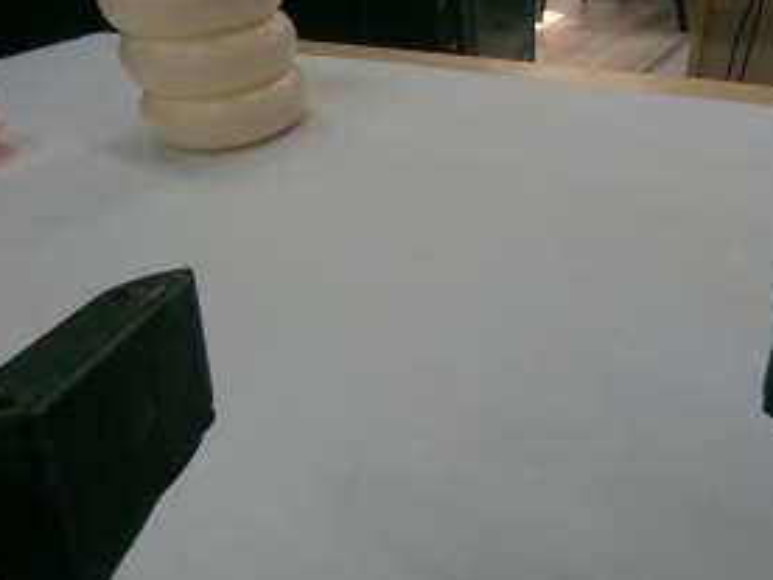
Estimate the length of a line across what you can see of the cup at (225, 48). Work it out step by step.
Real size ≈ 9.8 cm
Endpoints: (124, 68), (294, 35)
Size in the image = √((294 − 124)² + (68 − 35)²) = 173 px
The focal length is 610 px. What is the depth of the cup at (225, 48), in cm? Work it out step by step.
Depth = focal length × real size / size in the image = 610 × 9.8 / 173 = 34.6 cm
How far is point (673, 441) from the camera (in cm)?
16.9
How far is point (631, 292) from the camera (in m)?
0.22
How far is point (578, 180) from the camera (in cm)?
30.1
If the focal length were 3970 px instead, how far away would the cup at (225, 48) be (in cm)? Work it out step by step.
Depth = focal length × real size / size in the image = 3970 × 9.8 / 173 = 224.9 cm
